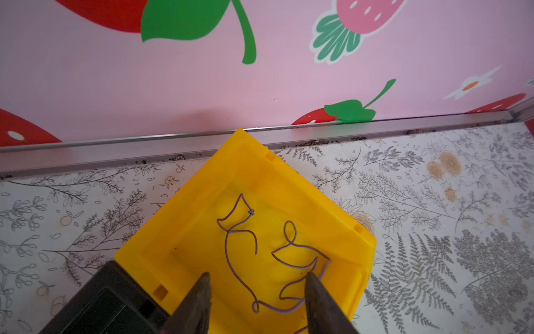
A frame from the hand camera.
Which side edge of the image, left or right, would the metal rail seen at (x=375, y=127) reach first if pushed sideways along the shortest route out?
Answer:
right
For the metal rail seen at (x=375, y=127) to come late in a sideways sweep across the picture, which side should the sweep start on, right or left?
Answer:
left
